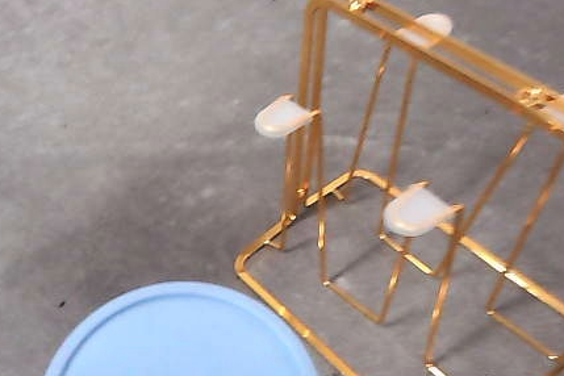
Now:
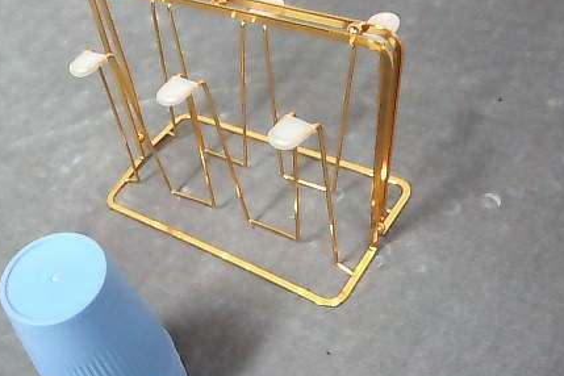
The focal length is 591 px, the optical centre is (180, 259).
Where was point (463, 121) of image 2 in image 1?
out of view
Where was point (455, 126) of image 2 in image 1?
out of view
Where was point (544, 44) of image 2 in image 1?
out of view
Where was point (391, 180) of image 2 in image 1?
out of view
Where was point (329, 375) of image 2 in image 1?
out of view
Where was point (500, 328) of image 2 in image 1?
out of view
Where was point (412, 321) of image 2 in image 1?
out of view
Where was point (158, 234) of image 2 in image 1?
hidden
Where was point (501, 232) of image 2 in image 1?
out of view
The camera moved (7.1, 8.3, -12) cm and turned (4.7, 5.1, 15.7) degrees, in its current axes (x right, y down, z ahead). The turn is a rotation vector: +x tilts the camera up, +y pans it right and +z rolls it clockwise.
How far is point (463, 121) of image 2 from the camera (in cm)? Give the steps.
Match in image 1: out of view, so can't triangulate
Depth by eye: about 48.8 cm
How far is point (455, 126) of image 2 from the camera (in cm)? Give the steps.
Match in image 1: out of view, so can't triangulate
Depth by eye: about 48.7 cm
